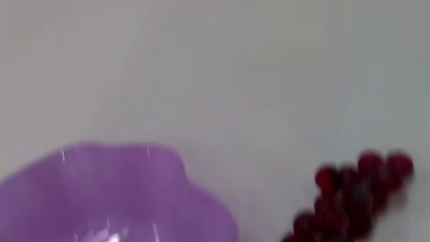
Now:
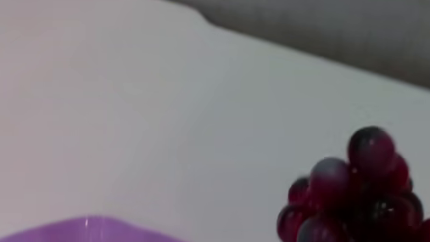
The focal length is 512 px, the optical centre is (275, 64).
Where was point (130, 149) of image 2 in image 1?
[101, 76]
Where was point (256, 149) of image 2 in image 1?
[220, 41]
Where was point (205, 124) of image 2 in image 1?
[167, 32]
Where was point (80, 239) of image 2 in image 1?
[62, 170]
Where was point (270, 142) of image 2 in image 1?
[233, 31]
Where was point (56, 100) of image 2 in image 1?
[22, 50]
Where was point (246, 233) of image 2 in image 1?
[224, 122]
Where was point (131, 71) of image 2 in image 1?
[85, 1]
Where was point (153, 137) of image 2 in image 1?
[120, 59]
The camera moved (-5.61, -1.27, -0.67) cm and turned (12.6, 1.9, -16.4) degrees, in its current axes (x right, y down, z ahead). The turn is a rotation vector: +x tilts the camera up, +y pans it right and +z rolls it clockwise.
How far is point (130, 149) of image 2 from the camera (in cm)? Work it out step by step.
In image 1: (101, 76)
Lens distortion: small
Corrected for the turn = (101, 76) rotated by (-12.6, -1.9, 16.4) degrees = (66, 136)
Shift in x = 66 − 130 = -64 px
Pixels from centre = 66 − 275 = -209 px
Depth = (focal length × move right − pixels from centre × move ahead) ÷ shift = (512 × (-5.61) − (-209) × (-0.67)) ÷ (-64) = (-2872.32 − 140.03) ÷ (-64) = -3012.35 ÷ (-64) = 47.1 cm
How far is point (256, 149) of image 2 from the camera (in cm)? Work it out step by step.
In image 1: (220, 41)
Lens distortion: small
Corrected for the turn = (220, 41) rotated by (-12.6, -1.9, 16.4) degrees = (195, 136)
Shift in x = 195 − 256 = -61 px
Pixels from centre = 195 − 275 = -80 px
Depth = (focal length × move right − pixels from centre × move ahead) ÷ shift = (512 × (-5.61) − (-80) × (-0.67)) ÷ (-61) = (-2872.32 − 53.6) ÷ (-61) = -2925.92 ÷ (-61) = 48.0 cm
